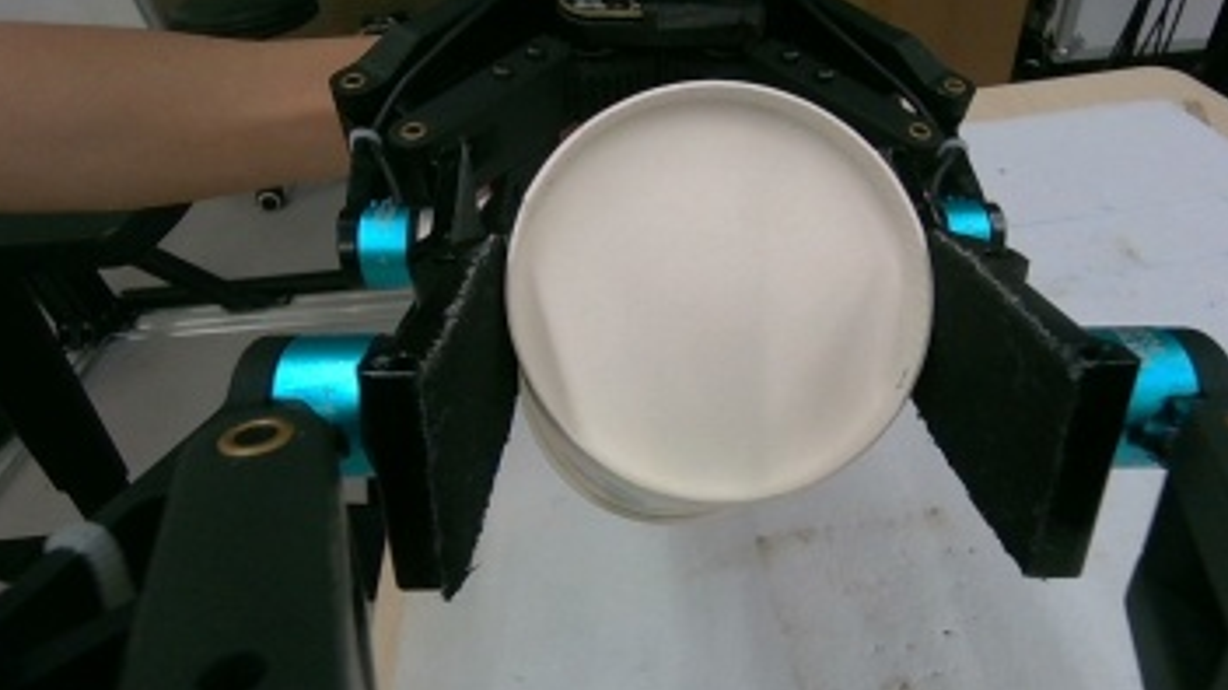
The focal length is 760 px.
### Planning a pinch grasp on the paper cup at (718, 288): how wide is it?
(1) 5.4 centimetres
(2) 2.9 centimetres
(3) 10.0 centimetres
1

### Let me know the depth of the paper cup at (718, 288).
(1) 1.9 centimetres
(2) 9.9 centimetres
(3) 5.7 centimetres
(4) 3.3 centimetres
2

